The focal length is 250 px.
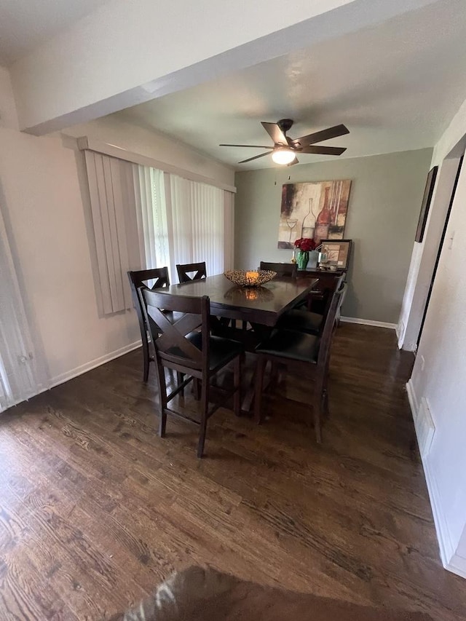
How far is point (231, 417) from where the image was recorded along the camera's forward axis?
6.16 feet

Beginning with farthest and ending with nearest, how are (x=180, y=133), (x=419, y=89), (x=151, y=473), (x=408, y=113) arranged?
(x=180, y=133) > (x=408, y=113) > (x=419, y=89) > (x=151, y=473)

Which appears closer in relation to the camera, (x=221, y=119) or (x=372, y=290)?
(x=221, y=119)

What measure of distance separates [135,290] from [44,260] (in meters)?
0.81

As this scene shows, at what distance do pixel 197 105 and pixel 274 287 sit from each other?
67.6 inches

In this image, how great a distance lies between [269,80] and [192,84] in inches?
35.2

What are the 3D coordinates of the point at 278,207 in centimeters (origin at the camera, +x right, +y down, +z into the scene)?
(74, -169, 412)

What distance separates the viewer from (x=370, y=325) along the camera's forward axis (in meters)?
3.84

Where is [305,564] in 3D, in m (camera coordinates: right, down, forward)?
(0.30, 1.06, 1.05)

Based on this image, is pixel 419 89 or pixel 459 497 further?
pixel 419 89

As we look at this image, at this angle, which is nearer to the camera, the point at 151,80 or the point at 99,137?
the point at 151,80

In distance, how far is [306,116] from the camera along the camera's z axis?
2.41 meters

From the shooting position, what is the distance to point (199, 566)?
1045 mm

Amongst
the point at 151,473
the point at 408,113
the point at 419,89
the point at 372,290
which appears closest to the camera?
the point at 151,473

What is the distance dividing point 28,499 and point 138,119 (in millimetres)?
3133

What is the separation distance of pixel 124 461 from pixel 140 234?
7.33ft

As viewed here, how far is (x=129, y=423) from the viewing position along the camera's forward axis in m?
1.82

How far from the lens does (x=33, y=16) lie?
134 centimetres

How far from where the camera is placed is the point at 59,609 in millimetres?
921

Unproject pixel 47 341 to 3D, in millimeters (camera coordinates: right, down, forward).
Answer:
(-1625, 268, 2213)

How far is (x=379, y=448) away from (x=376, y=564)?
0.68 meters

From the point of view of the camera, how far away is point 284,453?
5.14ft

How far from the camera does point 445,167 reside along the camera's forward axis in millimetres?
2447
